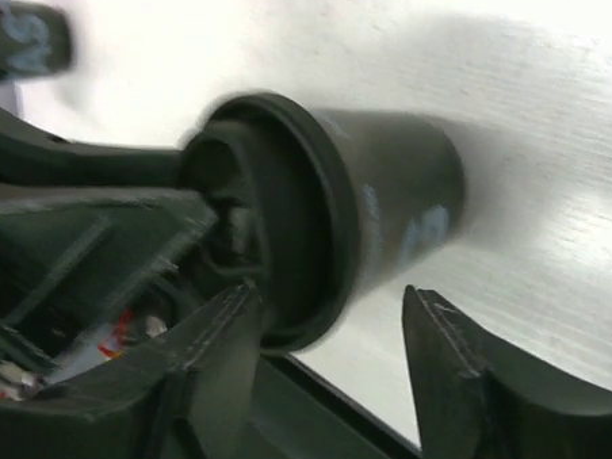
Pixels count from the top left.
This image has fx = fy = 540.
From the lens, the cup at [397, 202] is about 0.181 meters away.
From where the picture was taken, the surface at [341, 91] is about 0.267 meters away.
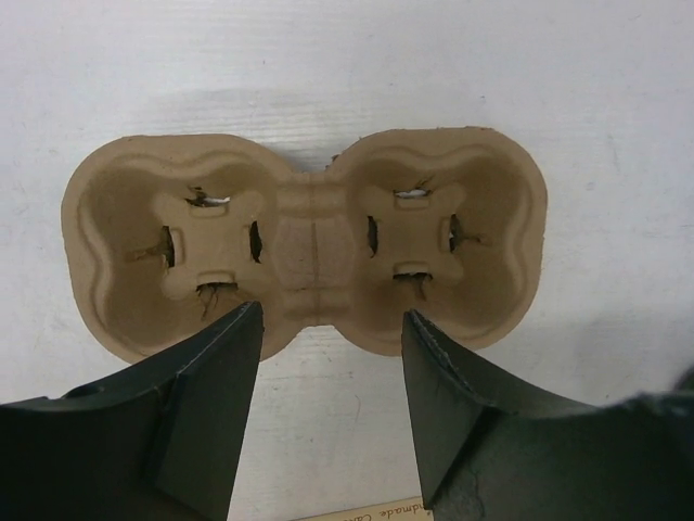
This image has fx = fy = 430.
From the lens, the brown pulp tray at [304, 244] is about 0.195 meters away.
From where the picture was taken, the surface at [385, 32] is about 0.237 meters away.
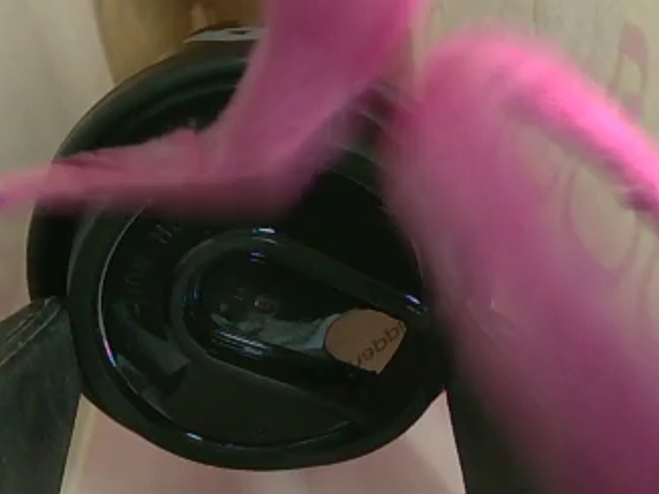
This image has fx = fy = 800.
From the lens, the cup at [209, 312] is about 0.140 meters away.
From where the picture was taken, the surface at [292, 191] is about 0.132 meters away.
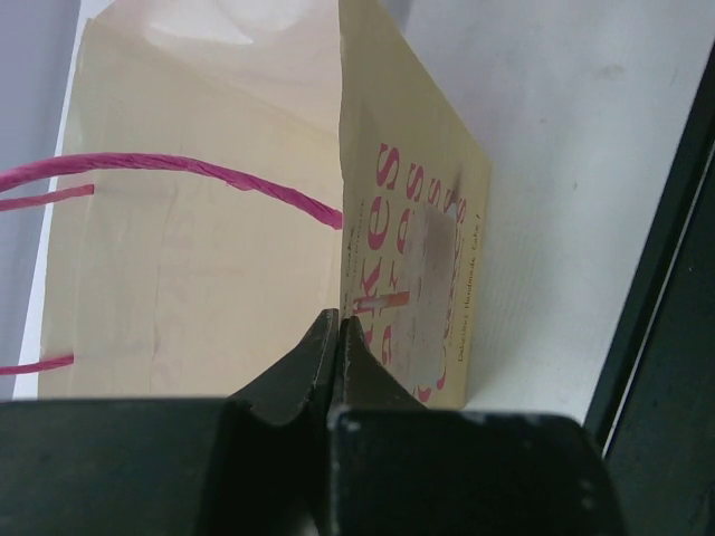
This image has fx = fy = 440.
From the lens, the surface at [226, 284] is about 0.260 meters away.
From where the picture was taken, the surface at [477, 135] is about 0.368 meters away.
